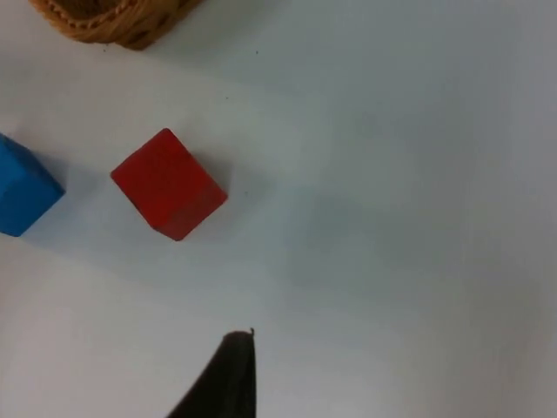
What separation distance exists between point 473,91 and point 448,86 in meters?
0.017

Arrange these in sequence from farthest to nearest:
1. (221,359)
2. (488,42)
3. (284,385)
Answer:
(488,42), (284,385), (221,359)

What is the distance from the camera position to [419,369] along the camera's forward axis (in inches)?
13.32

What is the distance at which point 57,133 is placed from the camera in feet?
1.335

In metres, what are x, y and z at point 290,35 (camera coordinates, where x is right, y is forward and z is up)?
(0.010, 0.399, 0.141)

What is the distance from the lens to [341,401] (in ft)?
1.117

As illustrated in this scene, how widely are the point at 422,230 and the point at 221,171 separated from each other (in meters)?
0.147

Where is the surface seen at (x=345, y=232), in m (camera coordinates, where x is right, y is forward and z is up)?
(0.046, 0.363, -0.005)

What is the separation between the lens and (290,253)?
0.365 m

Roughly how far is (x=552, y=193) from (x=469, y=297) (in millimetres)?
88

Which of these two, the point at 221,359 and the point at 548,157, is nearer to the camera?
the point at 221,359

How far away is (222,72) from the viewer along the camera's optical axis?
1.312 feet

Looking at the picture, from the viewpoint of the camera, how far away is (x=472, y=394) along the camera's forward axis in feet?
1.087

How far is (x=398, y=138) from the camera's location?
1.220ft

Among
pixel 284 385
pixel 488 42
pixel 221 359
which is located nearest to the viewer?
pixel 221 359

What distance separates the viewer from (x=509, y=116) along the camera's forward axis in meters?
0.365

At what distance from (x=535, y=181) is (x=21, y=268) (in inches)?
14.29

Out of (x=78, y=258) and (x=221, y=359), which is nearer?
(x=221, y=359)

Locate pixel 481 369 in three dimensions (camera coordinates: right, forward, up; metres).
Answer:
(0.127, 0.334, -0.091)

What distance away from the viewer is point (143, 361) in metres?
0.362

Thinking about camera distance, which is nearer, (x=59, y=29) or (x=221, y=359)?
(x=221, y=359)

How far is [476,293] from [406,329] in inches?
1.99

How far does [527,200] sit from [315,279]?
0.487 feet
